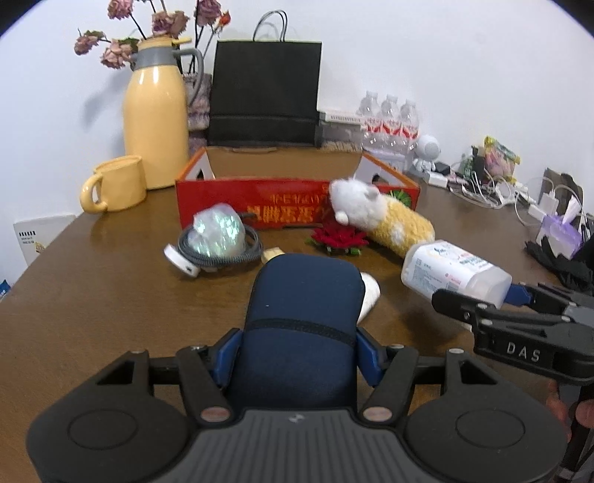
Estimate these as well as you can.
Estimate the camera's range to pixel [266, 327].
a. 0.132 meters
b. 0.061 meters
a. 0.132 meters
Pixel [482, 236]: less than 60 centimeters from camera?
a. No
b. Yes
b. Yes
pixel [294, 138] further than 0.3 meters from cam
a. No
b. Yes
b. Yes
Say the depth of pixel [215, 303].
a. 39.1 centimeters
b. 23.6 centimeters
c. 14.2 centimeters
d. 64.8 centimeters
b. 23.6 centimeters
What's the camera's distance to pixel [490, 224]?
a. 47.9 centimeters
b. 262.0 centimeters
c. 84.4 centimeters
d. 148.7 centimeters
a. 47.9 centimeters
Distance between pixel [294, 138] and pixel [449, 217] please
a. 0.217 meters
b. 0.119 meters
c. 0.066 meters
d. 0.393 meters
d. 0.393 meters
